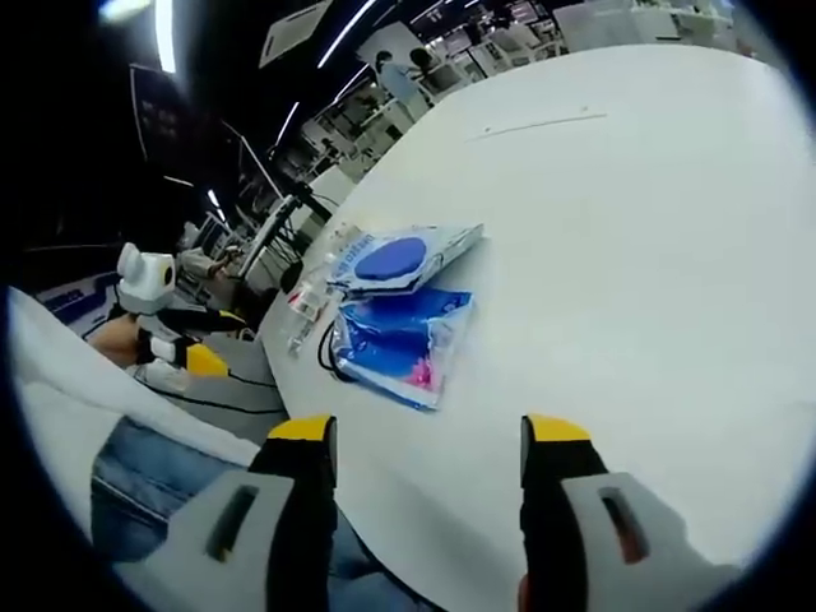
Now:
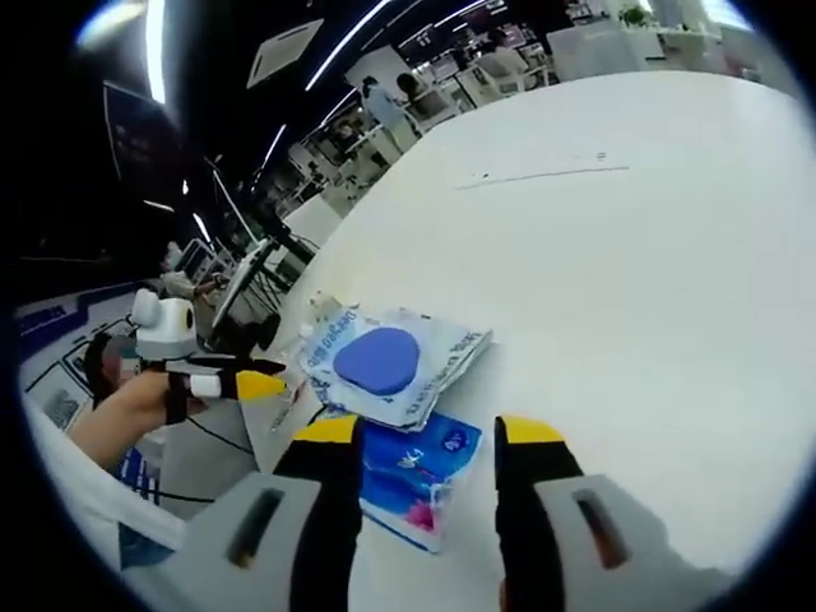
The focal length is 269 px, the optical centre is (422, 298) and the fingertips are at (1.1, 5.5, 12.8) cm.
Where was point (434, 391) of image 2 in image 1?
[434, 262]
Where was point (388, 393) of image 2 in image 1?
[397, 275]
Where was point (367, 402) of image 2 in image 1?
[380, 283]
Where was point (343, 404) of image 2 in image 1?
[361, 287]
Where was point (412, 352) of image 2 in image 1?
[420, 249]
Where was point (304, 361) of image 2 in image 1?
[328, 276]
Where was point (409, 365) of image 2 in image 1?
[417, 256]
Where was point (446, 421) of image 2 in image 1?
[445, 294]
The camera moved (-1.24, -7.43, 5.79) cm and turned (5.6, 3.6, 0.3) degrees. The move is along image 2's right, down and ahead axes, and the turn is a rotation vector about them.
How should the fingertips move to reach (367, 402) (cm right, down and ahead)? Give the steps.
Match in image 1: (380, 283)
Lens distortion: too large to triangulate
Estimated depth ≈ 20.3 cm
Right of the camera ≈ -4.4 cm
Down from the camera ≈ 8.5 cm
Offset = (right, down, depth) − fingertips = (-4.4, 8.5, 20.3) − (1.1, 5.5, 12.8) = (-5.5, 3.0, 7.5) cm
Between the fingers? no
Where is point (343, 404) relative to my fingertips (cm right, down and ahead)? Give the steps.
Match in image 1: (361, 287)
Lens distortion: too large to triangulate
Estimated depth ≈ 20.9 cm
Right of the camera ≈ -6.7 cm
Down from the camera ≈ 9.1 cm
Offset = (right, down, depth) − fingertips = (-6.7, 9.1, 20.9) − (1.1, 5.5, 12.8) = (-7.8, 3.6, 8.1) cm
Between the fingers? no
